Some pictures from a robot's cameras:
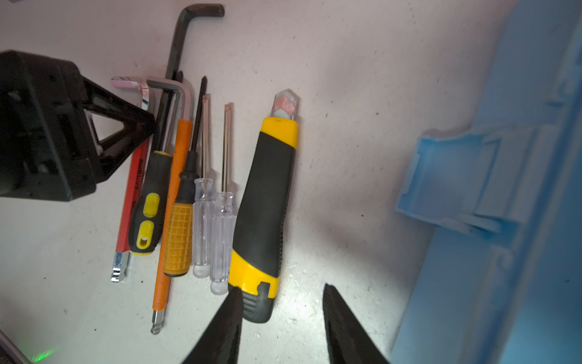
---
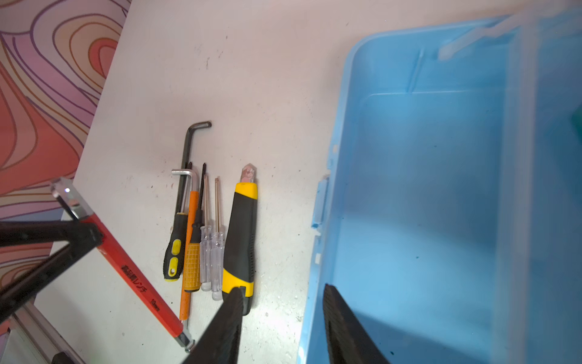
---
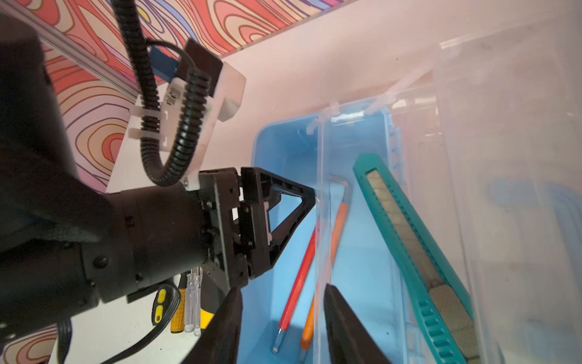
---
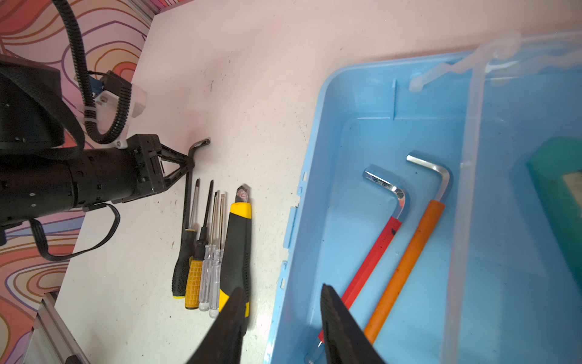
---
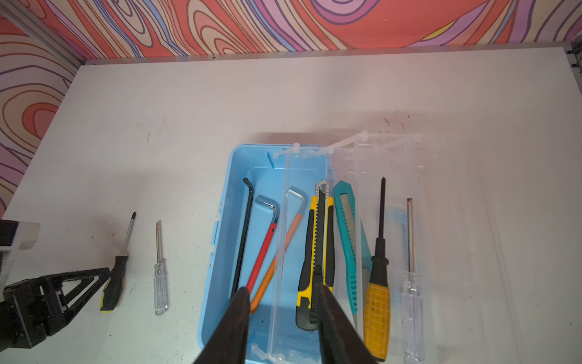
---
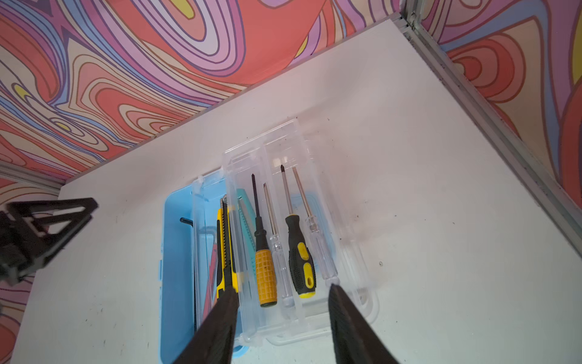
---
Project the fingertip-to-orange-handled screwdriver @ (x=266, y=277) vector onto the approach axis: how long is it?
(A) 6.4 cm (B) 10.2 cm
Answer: (B) 10.2 cm
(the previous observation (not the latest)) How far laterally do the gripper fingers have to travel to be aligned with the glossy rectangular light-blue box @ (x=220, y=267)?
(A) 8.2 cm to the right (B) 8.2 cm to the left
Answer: (B) 8.2 cm to the left
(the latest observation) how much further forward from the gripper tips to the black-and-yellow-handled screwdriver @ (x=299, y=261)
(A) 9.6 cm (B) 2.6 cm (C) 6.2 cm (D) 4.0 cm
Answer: (A) 9.6 cm
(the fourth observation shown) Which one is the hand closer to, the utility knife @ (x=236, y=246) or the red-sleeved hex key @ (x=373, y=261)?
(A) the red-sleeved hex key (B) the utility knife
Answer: (A) the red-sleeved hex key
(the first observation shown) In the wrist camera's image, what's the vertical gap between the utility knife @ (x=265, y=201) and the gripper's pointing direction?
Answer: 0.7 cm up
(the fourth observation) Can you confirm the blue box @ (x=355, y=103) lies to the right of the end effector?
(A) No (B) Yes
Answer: (B) Yes
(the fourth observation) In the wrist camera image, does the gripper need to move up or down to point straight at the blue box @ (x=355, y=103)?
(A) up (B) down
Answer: (A) up
